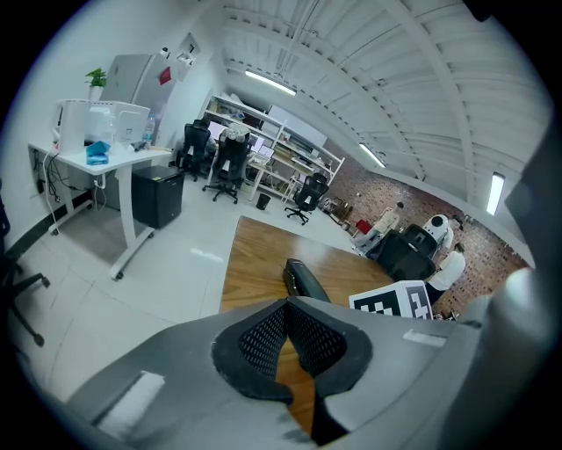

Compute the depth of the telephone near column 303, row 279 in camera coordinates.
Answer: about 0.9 ft
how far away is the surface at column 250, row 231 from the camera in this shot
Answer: about 1.4 ft
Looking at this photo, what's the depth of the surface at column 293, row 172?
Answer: about 10.9 ft
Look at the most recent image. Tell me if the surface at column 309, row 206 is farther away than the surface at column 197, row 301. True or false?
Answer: true
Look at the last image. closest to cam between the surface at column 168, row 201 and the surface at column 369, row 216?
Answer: the surface at column 168, row 201
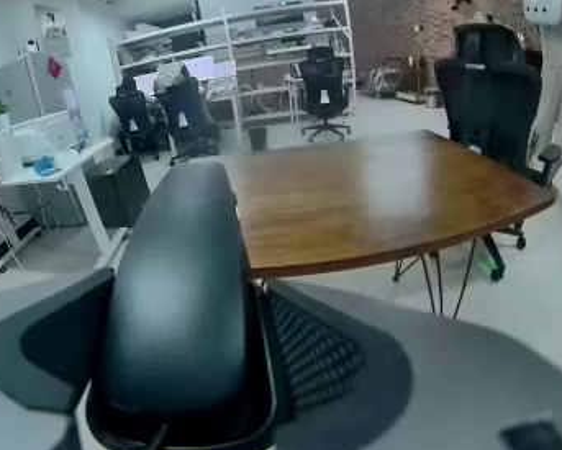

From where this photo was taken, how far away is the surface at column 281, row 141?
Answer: about 9.3 ft
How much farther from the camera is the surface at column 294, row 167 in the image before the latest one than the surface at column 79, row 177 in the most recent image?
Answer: 6.8 ft
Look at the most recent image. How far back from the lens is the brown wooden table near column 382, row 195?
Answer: about 1.9 ft
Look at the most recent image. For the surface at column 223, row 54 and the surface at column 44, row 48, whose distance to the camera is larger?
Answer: the surface at column 223, row 54
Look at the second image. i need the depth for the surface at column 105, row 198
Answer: about 4.5 ft
